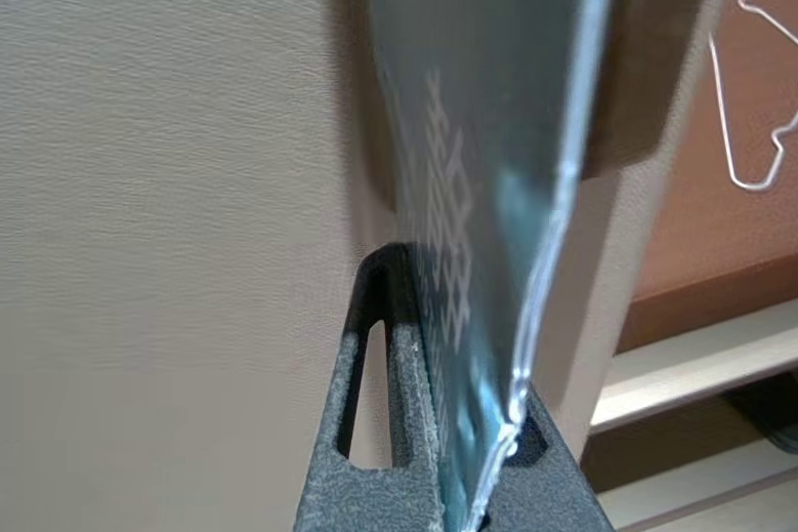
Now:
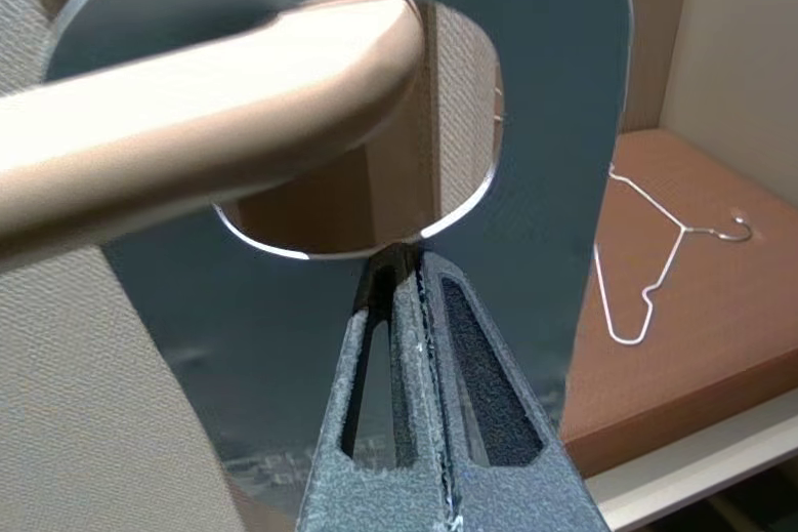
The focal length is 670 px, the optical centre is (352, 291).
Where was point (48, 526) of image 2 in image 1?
[147, 264]
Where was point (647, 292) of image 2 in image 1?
[778, 134]
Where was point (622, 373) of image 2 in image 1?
[738, 221]
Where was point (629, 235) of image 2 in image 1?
[760, 71]
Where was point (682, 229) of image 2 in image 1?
out of view
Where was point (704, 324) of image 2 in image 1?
out of view
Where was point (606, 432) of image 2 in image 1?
[717, 281]
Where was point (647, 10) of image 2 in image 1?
out of view
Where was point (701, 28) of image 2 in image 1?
out of view
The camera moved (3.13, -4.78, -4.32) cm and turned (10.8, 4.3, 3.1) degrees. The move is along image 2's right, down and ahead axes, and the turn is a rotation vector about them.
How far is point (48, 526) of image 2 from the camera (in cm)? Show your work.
In image 1: (147, 264)
Lens distortion: small
Corrected for the turn = (147, 264) rotated by (-10.8, -4.3, -3.1) degrees = (90, 405)
Disparity in y = 405 - 526 = -121 px
Pixels from centre = 405 - 291 = 114 px
Depth = (focal length × move down - pixels from centre × move ahead) / disparity = (670 × (-4.78) - 114 × (-4.32)) / (-121) = (-3202.6 - (-492.48)) / (-121) = -2710.12 / (-121) = 22.4 cm
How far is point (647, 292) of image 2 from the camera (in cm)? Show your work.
In image 1: (778, 134)
Lens distortion: small
Corrected for the turn = (778, 134) rotated by (-10.8, -4.3, -3.1) degrees = (695, 247)
Disparity in x = 695 - 647 = 48 px
Pixels from centre = 695 - 352 = 343 px
Depth = (focal length × move right - pixels from centre × move ahead) / disparity = (670 × 3.13 - 343 × (-4.32)) / 48 = (2097.1 - (-1481.76)) / 48 = 3578.86 / 48 = 74.6 cm
